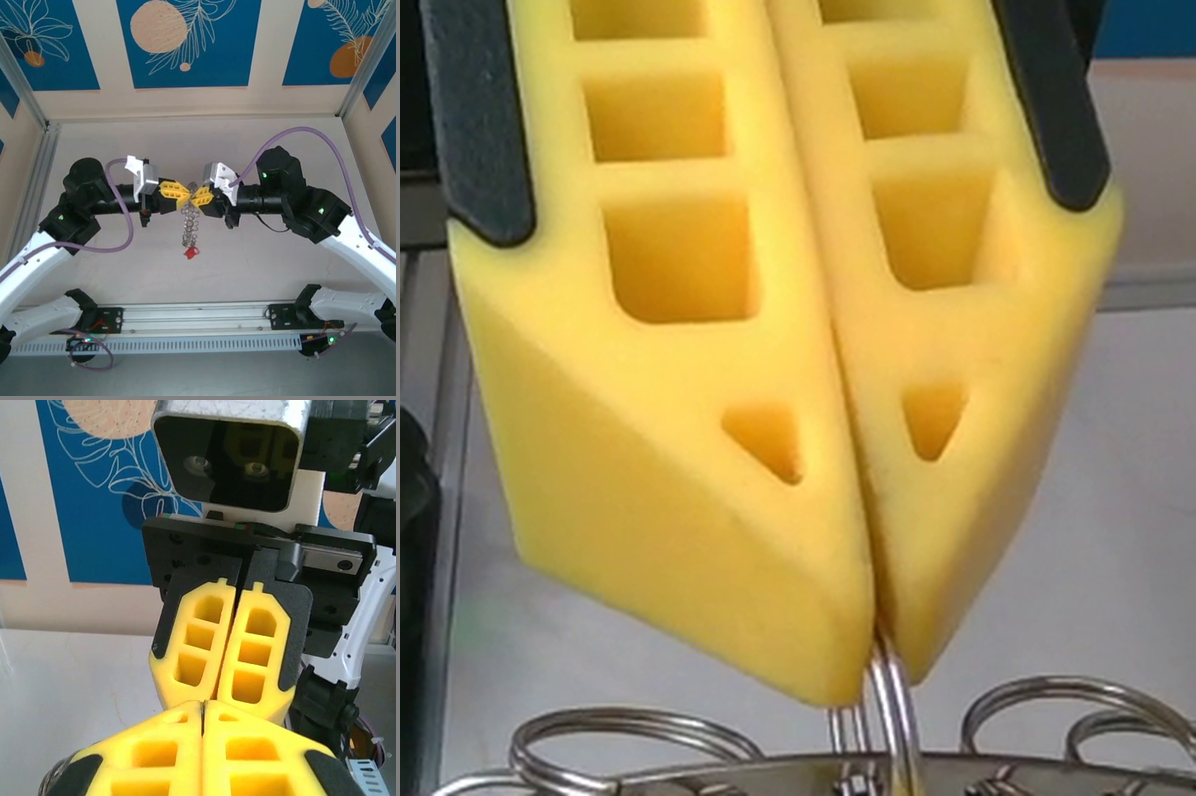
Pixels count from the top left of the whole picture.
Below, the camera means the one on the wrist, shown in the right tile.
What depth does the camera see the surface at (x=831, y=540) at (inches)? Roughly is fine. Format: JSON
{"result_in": 3}

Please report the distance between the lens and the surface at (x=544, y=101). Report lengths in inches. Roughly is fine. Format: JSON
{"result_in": 3}

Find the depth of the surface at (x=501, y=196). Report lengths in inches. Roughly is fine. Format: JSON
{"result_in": 3}

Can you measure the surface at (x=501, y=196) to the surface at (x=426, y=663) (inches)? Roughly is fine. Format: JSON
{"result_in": 19}

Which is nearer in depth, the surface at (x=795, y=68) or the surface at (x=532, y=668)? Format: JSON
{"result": "surface at (x=795, y=68)"}

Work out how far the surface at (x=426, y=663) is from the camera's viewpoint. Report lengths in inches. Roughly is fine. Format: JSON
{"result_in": 21}

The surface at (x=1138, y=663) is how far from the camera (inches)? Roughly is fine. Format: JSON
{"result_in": 21}

